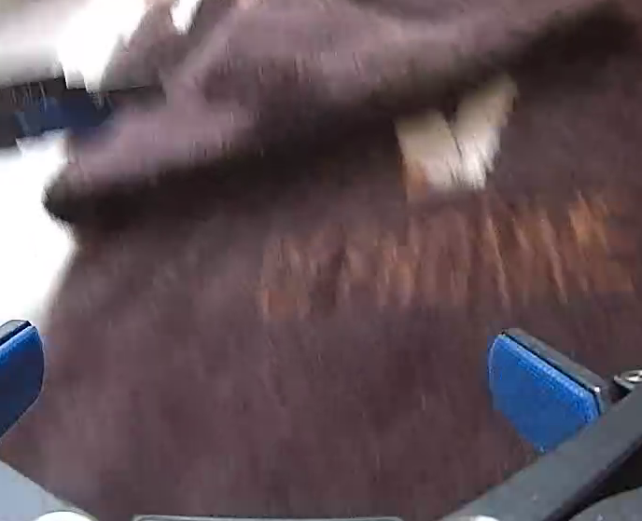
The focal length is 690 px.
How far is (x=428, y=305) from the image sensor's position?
0.24m

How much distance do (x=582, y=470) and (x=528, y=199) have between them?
0.18 m

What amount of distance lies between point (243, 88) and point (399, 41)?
9.3cm

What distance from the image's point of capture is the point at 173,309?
30.1cm

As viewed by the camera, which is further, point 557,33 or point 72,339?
point 72,339

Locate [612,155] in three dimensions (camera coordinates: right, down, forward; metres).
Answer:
(0.104, -0.035, 0.230)

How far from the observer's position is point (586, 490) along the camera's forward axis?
67mm

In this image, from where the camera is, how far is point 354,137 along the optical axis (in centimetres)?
30.4

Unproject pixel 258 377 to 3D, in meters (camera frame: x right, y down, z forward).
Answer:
(-0.023, 0.044, 0.259)

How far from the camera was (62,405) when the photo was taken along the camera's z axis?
0.30 m

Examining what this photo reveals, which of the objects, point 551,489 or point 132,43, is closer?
point 551,489

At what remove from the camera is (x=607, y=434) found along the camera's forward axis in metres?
0.08

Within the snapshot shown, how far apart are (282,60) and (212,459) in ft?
0.69

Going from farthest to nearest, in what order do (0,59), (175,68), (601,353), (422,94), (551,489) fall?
1. (0,59)
2. (175,68)
3. (422,94)
4. (601,353)
5. (551,489)

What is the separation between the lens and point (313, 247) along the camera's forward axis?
281mm

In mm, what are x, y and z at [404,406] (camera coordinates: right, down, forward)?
(27, 48, 224)

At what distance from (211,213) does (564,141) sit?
0.16m

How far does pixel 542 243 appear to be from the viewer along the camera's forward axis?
22.9 cm

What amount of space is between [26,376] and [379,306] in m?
0.15

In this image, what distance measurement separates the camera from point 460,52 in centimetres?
28.2

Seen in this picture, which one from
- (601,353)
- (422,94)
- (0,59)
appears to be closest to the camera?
(601,353)

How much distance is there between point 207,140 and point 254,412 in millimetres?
148

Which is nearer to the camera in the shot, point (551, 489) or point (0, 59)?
point (551, 489)
